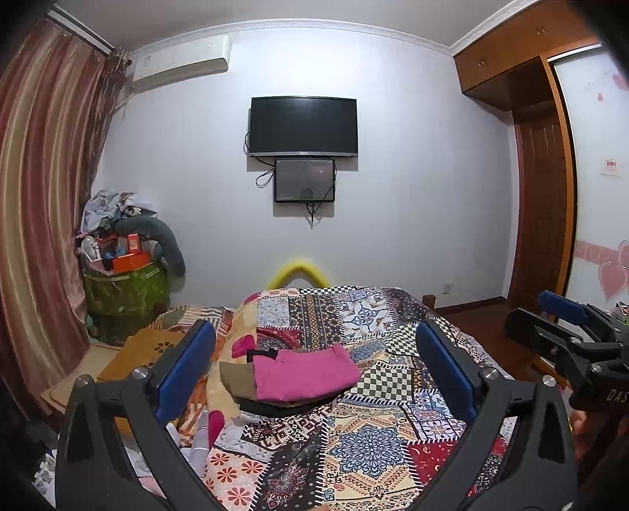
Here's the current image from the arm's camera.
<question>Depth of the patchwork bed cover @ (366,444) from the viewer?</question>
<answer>I'd estimate 30.8 centimeters.</answer>
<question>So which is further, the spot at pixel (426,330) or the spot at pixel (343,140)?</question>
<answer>The spot at pixel (343,140), I'd say.</answer>
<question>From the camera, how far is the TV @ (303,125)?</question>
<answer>Close to 144.6 centimeters.</answer>
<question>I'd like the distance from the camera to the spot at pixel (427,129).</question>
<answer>Close to 159.0 centimeters.</answer>
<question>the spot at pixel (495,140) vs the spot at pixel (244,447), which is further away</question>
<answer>the spot at pixel (495,140)</answer>
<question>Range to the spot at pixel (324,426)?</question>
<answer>Somewhere near 38.5 centimeters.</answer>
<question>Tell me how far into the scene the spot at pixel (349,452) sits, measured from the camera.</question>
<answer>It's about 29.4 centimeters away.</answer>
